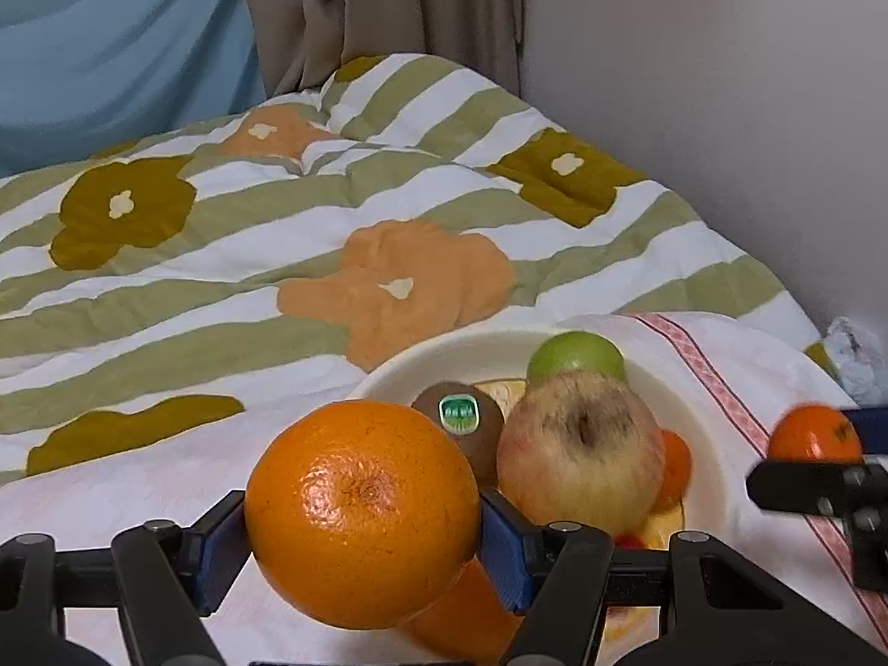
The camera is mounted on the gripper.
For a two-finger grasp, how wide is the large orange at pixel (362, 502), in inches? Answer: Around 2.1 inches
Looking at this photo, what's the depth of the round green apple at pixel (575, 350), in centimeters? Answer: Around 27.7 centimeters
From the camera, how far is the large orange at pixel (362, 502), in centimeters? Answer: Around 12.1 centimeters
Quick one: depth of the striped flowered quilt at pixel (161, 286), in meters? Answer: Around 0.729 meters
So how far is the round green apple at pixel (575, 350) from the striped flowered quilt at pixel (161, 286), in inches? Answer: Around 23.3 inches
